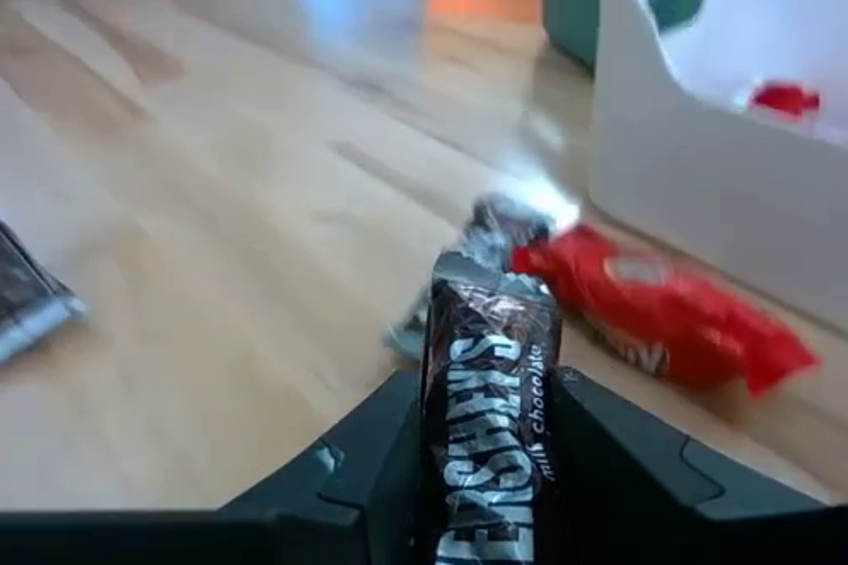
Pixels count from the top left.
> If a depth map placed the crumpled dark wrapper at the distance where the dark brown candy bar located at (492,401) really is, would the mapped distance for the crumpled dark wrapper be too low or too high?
too low
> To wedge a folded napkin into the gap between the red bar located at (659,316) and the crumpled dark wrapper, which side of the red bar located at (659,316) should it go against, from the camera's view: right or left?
left
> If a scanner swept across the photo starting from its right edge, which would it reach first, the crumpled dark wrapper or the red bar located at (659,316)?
the red bar
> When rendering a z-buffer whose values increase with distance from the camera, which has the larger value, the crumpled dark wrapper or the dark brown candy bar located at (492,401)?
the crumpled dark wrapper
